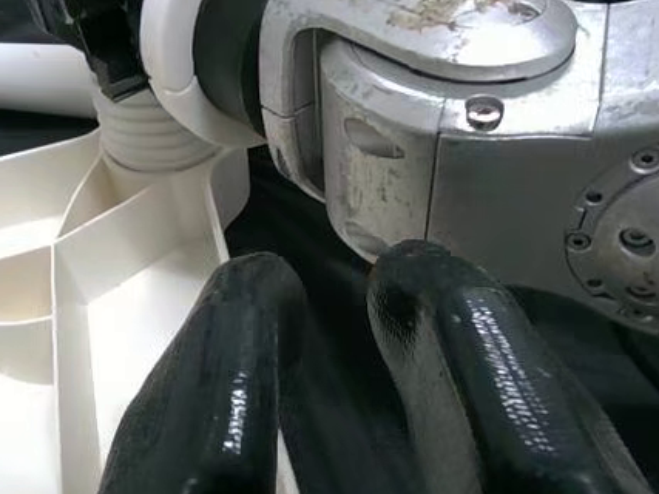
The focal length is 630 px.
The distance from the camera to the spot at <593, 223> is 0.118 meters.
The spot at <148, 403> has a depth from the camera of 0.066 meters.
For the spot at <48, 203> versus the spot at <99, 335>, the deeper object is the spot at <48, 203>.
